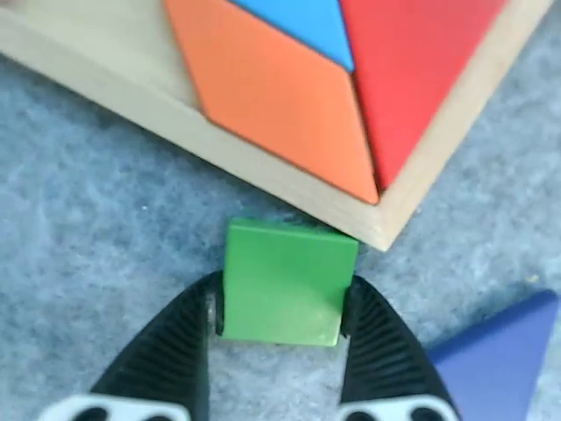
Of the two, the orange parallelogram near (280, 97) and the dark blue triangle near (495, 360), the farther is the dark blue triangle.
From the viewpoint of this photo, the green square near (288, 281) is 11 centimetres away.
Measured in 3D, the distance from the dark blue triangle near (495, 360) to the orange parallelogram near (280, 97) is 10 centimetres.
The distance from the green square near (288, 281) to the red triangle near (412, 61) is 6 centimetres.
